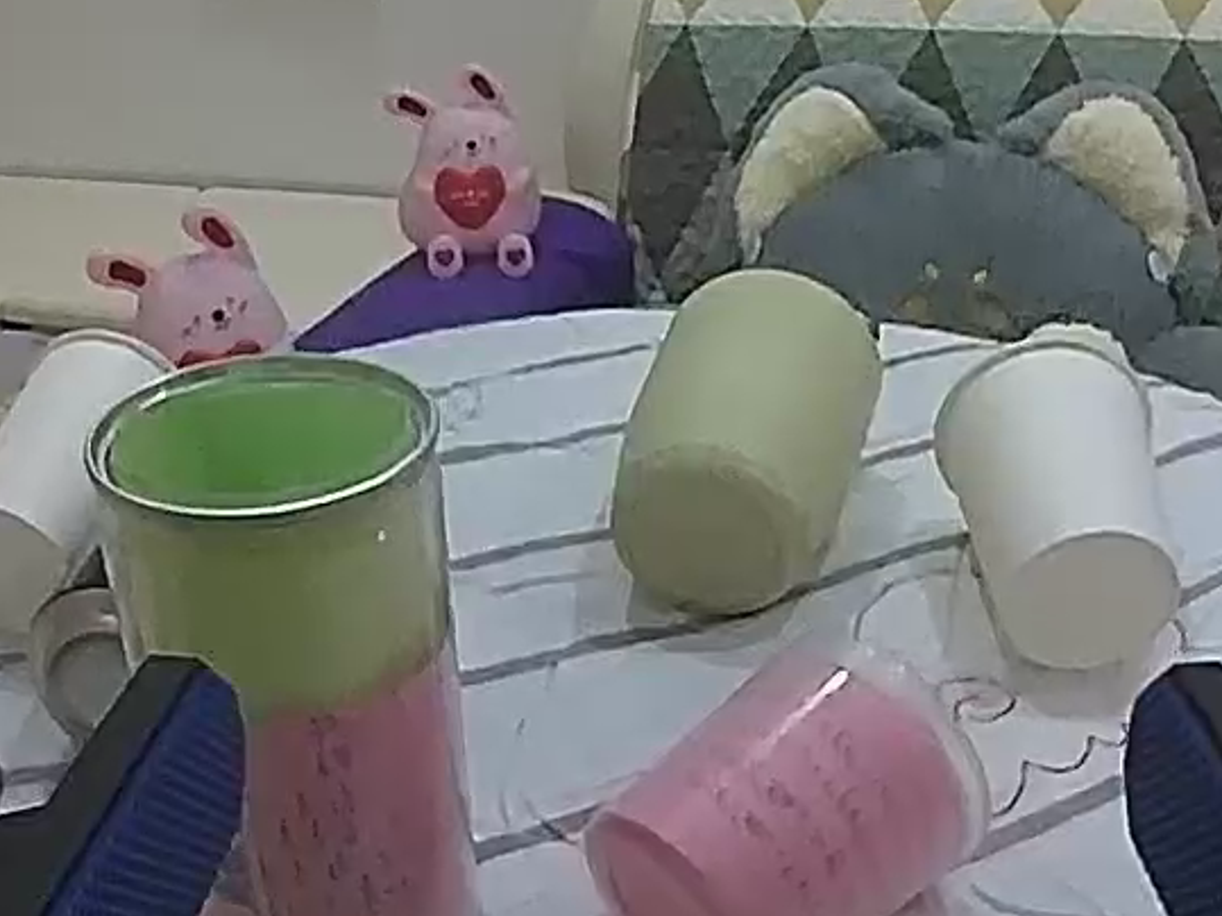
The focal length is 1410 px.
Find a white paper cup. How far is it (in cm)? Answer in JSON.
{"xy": [1048, 438], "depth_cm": 40.2}
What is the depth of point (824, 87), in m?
1.149
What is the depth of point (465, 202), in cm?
109.1
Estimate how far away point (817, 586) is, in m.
0.433
